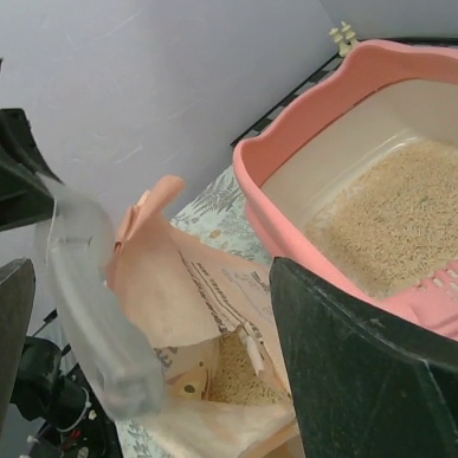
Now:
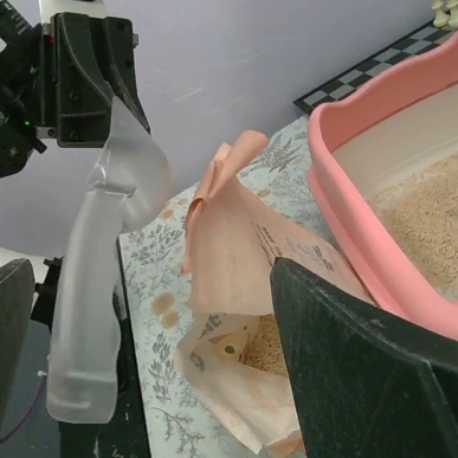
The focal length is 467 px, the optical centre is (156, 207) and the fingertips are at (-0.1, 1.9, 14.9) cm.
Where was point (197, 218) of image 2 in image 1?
[119, 261]
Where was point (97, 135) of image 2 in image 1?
[22, 213]
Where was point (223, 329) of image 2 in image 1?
[176, 369]
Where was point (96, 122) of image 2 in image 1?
[18, 202]
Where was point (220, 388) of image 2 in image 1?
[176, 427]
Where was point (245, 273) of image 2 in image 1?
[176, 307]
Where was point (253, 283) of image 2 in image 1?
[185, 315]
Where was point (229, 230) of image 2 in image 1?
[154, 269]
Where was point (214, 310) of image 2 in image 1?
[154, 346]
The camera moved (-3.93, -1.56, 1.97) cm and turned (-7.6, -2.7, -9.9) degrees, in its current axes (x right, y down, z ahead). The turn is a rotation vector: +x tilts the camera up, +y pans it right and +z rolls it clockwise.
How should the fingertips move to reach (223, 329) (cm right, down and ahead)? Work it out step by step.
In image 1: (176, 369)
Lens distortion: small
Corrected for the turn = (176, 369) rotated by (7.6, 2.7, 9.9) degrees = (175, 306)
Disparity in x = 175 - 223 = -48 px
Pixels from centre = 175 - 156 = 19 px
Depth = (focal length × move right - pixels from centre × move ahead) / disparity = (467 × (-3.93) - 19 × 1.97) / (-48) = (-1835.31 - 37.43) / (-48) = -1872.74 / (-48) = 39.0 cm
Right of the camera = (x - centre x) × depth / focal length = (223 - 156) × 39.0 / 467 = 5.6 cm
Down from the camera = (y - centre y) × depth / focal length = (329 - 207) × 39.0 / 467 = 10.2 cm
From the fingertips = (right, down, depth) - fingertips = (5.6, 10.2, 39.0) - (-0.1, 1.9, 14.9) = (5.7, 8.3, 24.1) cm
Would closing now pinch that exact spot? no
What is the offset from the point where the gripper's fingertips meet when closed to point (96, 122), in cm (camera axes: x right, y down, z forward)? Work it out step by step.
In image 1: (18, 202)
Lens distortion: small
Corrected for the turn = (18, 202) rotated by (7.6, 2.7, 9.9) degrees = (48, 118)
Disparity in x = 48 - 96 = -48 px
Pixels from centre = 48 - 156 = -108 px
Depth = (focal length × move right - pixels from centre × move ahead) / disparity = (467 × (-3.93) - (-108) × 1.97) / (-48) = (-1835.31 - (-212.76)) / (-48) = -1622.55 / (-48) = 33.8 cm
Right of the camera = (x - centre x) × depth / focal length = (96 - 156) × 33.8 / 467 = -4.3 cm
Down from the camera = (y - centre y) × depth / focal length = (122 - 207) × 33.8 / 467 = -6.2 cm
From the fingertips = (right, down, depth) - fingertips = (-4.3, -6.2, 33.8) - (-0.1, 1.9, 14.9) = (-4.2, -8.1, 18.9) cm
Would closing now pinch that exact spot? no
